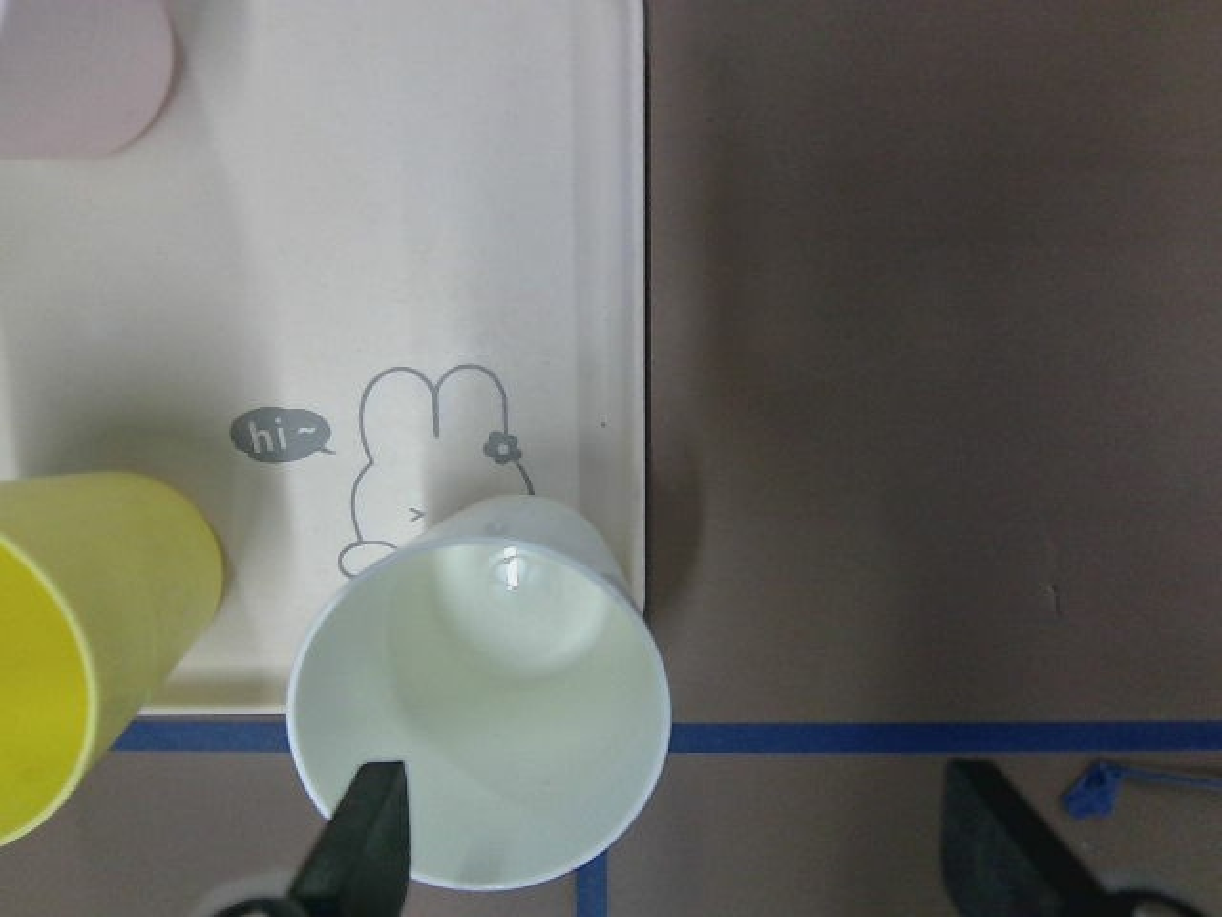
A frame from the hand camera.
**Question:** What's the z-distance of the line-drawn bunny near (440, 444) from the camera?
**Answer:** 0.253 metres

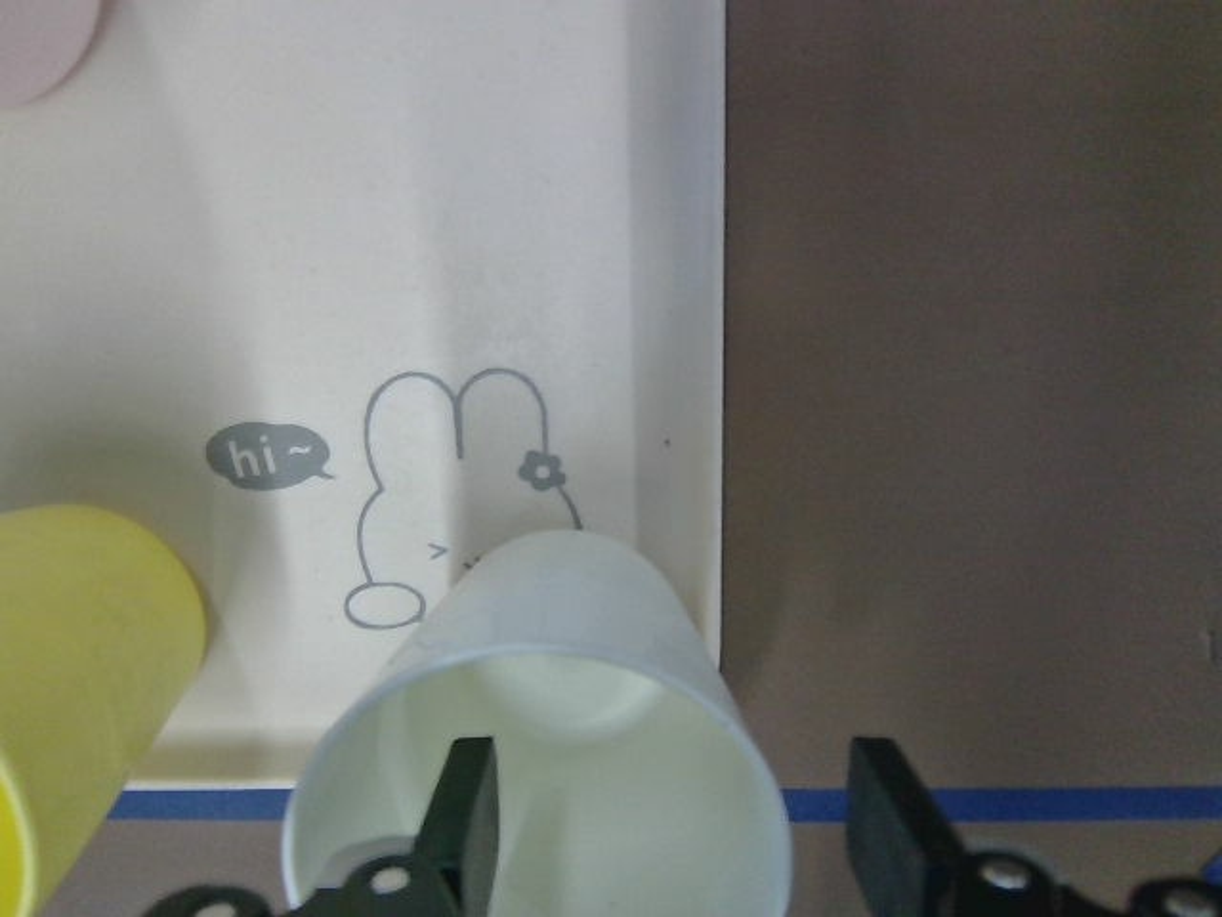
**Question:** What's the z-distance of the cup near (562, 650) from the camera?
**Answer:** 0.127 metres

